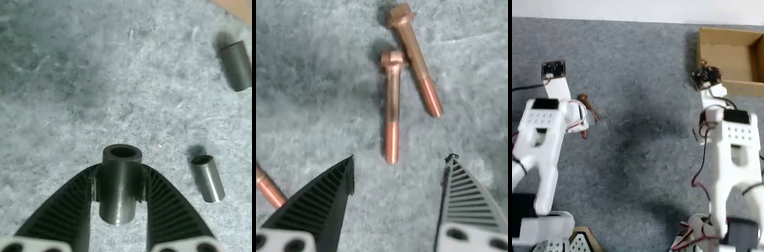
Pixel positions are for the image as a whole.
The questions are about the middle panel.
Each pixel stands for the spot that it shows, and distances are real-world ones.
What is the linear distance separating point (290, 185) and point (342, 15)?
0.124 m

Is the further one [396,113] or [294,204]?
[396,113]

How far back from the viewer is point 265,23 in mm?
152

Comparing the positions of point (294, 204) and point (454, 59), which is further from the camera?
point (454, 59)

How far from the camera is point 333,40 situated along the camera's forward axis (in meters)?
0.157

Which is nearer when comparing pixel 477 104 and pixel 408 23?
pixel 408 23

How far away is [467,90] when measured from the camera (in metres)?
0.168

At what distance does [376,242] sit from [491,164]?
103 millimetres

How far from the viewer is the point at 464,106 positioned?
0.170 metres

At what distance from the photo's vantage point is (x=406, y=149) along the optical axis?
171 mm

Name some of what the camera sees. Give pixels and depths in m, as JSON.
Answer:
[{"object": "bolts", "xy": [392, 105], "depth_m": 0.157}]

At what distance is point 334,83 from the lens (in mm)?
161

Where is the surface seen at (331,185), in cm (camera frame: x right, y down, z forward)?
(-2.3, 2.7, 10.6)

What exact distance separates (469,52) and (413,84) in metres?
0.043

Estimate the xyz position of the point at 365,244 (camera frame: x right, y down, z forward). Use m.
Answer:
(-0.013, 0.090, 0.181)

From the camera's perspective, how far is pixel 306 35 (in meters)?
0.155

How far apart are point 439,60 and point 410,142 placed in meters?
0.060

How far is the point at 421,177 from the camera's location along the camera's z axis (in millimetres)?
175
